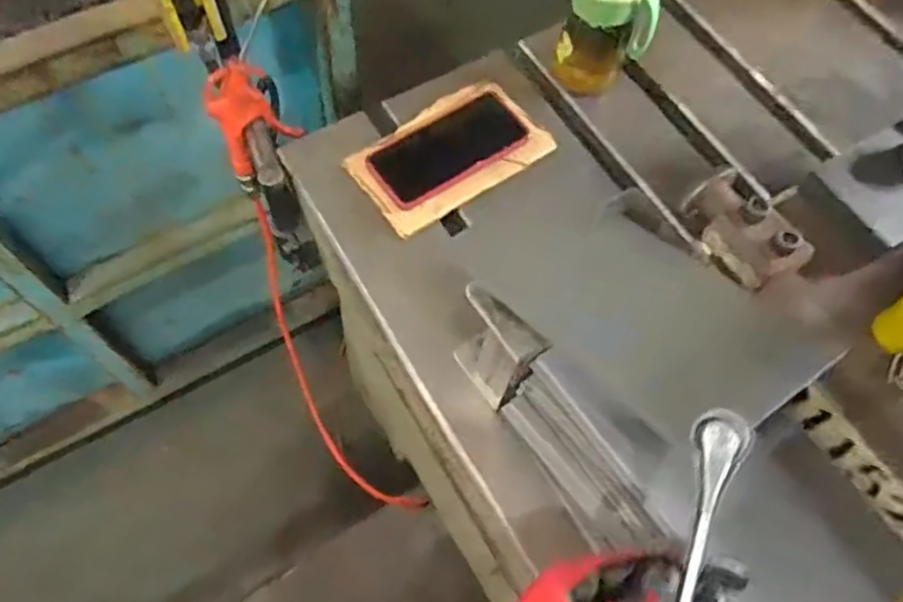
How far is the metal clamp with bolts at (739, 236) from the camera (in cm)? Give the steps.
Opposite edges: (704, 179), (794, 272)
Actual span: about 9.4 cm
Apparent span = sqrt((794 - 704)^2 + (272 - 179)^2) = 129 px
Focal length: about 650 px
Distance = focal length * actual span / apparent span = 650 * 9.4 / 129 = 47.4 cm
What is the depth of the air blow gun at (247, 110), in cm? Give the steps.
Opposite edges: (202, 91), (258, 177)
Actual span: about 11.4 cm
Apparent span = sqrt((258 - 202)^2 + (177 - 91)^2) = 103 px
Distance = focal length * actual span / apparent span = 650 * 11.4 / 103 = 71.9 cm
